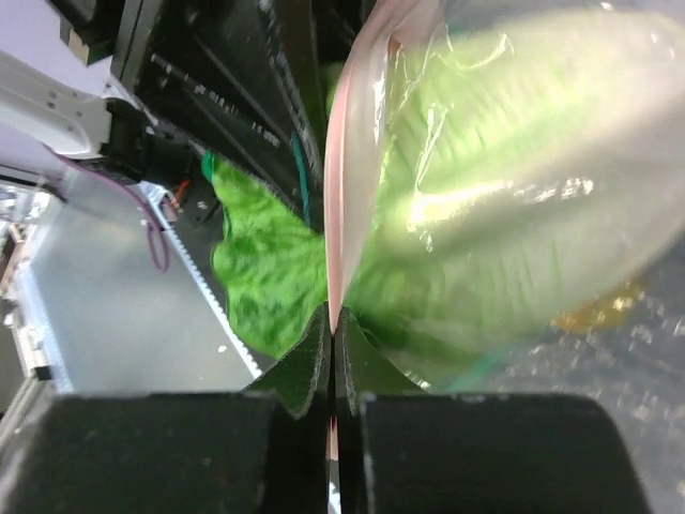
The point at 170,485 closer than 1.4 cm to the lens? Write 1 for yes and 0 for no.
0
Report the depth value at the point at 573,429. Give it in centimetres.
Looks like 3.2 cm.
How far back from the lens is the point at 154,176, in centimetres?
The camera is 53.9 cm from the point at 154,176.
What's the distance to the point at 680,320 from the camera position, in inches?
Somewhere near 10.9 in.
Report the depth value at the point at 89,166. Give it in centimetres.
I'd say 47.2 cm.
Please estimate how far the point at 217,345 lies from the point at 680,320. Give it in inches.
Estimated: 17.7 in.
